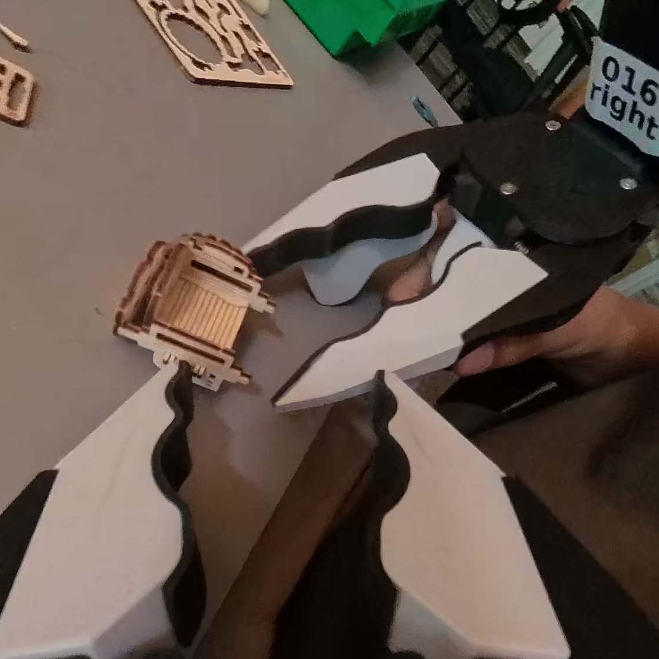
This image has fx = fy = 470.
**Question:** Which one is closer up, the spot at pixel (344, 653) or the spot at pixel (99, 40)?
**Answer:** the spot at pixel (344, 653)

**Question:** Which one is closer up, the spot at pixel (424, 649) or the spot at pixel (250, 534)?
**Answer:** the spot at pixel (424, 649)

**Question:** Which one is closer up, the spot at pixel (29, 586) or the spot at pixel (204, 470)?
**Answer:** the spot at pixel (29, 586)

